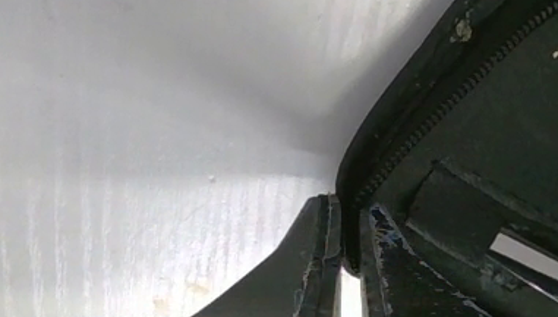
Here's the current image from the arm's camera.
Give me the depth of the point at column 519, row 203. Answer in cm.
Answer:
16.4 centimeters
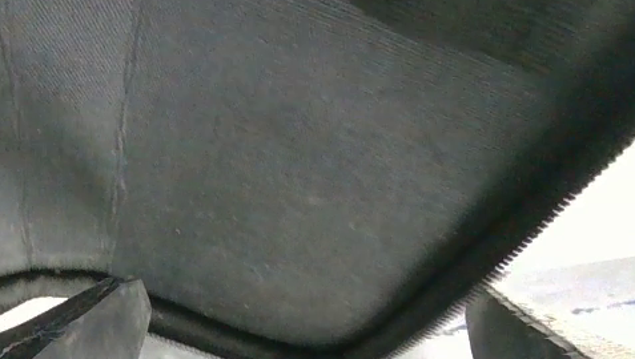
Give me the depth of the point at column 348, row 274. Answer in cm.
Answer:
14.8 centimeters
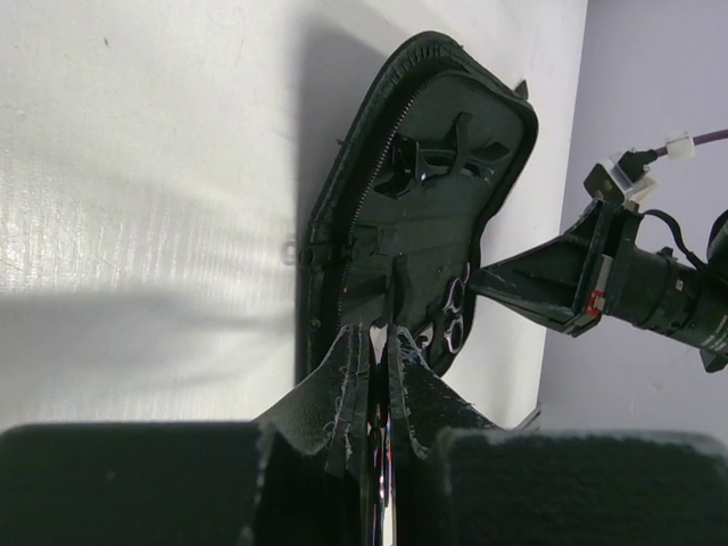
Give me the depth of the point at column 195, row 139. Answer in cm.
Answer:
15.7 centimeters
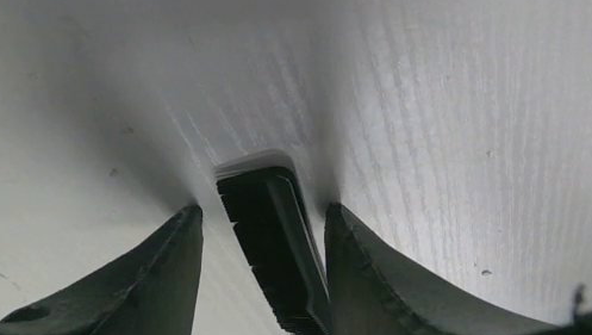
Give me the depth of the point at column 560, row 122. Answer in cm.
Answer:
13.1 centimeters
